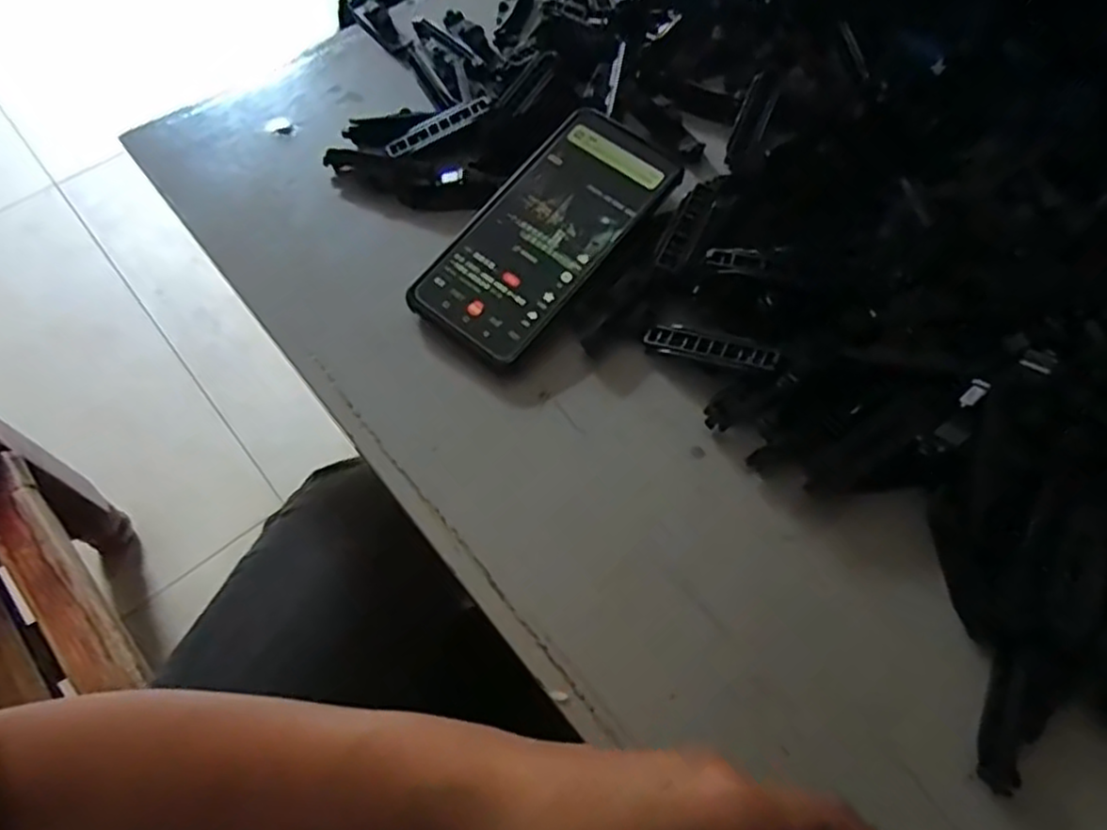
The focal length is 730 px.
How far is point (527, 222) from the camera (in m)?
0.418
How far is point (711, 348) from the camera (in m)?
0.387
